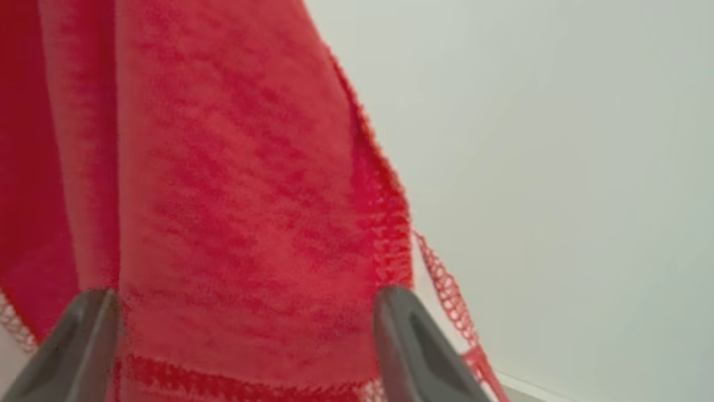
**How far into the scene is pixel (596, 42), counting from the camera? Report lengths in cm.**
54.9 centimetres, roughly.

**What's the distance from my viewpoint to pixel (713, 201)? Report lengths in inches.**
About 21.1 inches from the camera.

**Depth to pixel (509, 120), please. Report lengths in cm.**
Pixel (509, 120) sits about 61.3 centimetres away.

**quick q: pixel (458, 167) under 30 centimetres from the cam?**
no

